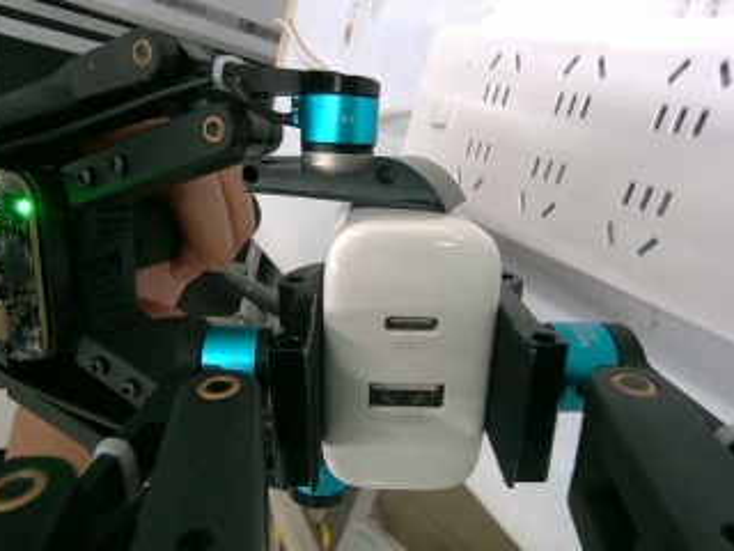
Input: Please give distance of the white charger located at column 409, row 345 from the power strip located at column 664, row 150. Reply in plain English.
Output: The vector from the white charger located at column 409, row 345 to the power strip located at column 664, row 150 has a length of 12.7 centimetres.
Input: camera-to-power strip located at column 664, row 150 minus camera-to-white charger located at column 409, row 345? Reply in plain English.
Output: The power strip located at column 664, row 150 sits deeper in the scene than the white charger located at column 409, row 345, by 7.7 centimetres.
Input: From where this photo was taken, how far away is pixel column 661, row 389? Reply in plain English.
Output: In camera coordinates, pixel column 661, row 389 has a depth of 7.1 centimetres.
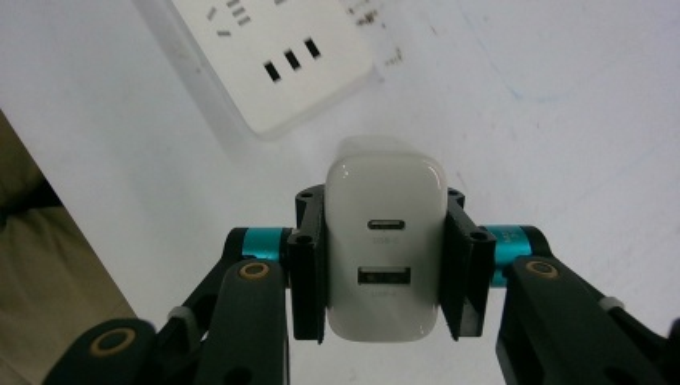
Input: Please give distance of pixel column 263, row 108 from the white USB charger located at column 384, row 257. Reply in plain English.
Output: The vector from pixel column 263, row 108 to the white USB charger located at column 384, row 257 has a length of 14.5 centimetres.
Input: camera-to-pixel column 32, row 360 minus camera-to-pixel column 653, row 135? Reply in plain English.
Output: Pixel column 32, row 360 sits deeper in the scene than pixel column 653, row 135, by 6.3 centimetres.
Input: From where this photo was taken, how far away is the white USB charger located at column 384, row 257? Reply in plain English.
Output: In camera coordinates, the white USB charger located at column 384, row 257 has a depth of 9.0 centimetres.
